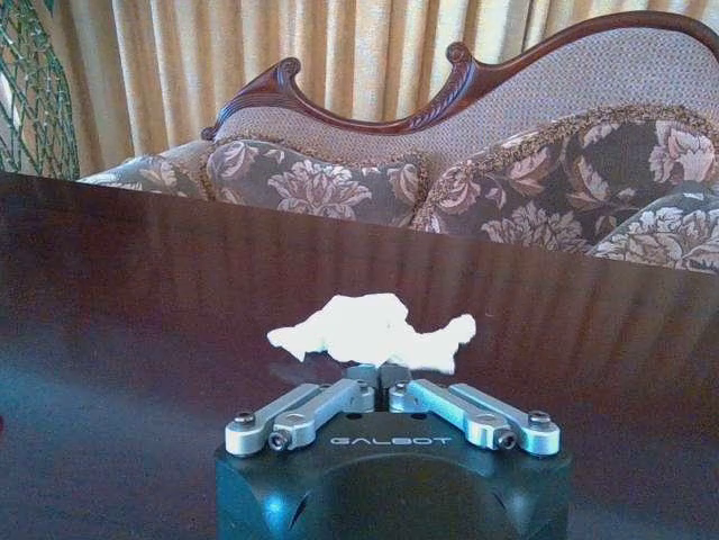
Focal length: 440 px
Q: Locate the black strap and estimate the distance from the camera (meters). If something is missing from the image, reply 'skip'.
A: skip
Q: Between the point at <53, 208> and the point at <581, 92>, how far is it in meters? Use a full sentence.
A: The direct distance between the point at <581, 92> and the point at <53, 208> works out to 1.37 m.
